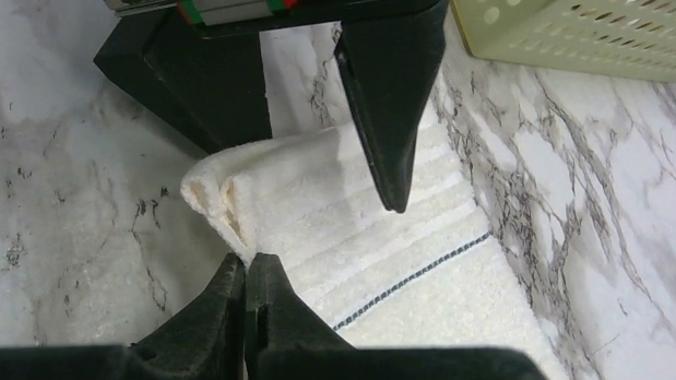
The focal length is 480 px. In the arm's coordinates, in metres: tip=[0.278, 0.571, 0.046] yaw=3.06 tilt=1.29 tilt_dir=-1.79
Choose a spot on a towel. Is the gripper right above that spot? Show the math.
Towel: at (404, 277)
Spot straight below the gripper: (221, 280)
Offset right in the image ≈ 0.078 m
Offset up in the image ≈ 0.006 m
Image right, in the arm's axes = (cos(yaw), sin(yaw)) = (cos(3.06), sin(3.06)) = (-0.997, 0.082)
Image up, in the arm's axes = (-sin(yaw), cos(yaw)) = (-0.082, -0.997)
Move = offset right × image right + offset up × image up = 0.078 × (-0.997, 0.082) + 0.006 × (-0.082, -0.997) = (-0.078, 0.000) m
Target = tip + move = (0.278, 0.571) + (-0.078, 0.000) = (0.200, 0.571) m
Length of the move = √((-0.078)² + 0.000²) = 0.078 m
Lined up (within 0.02 m)? 0.078 ≥ 0.02, so no
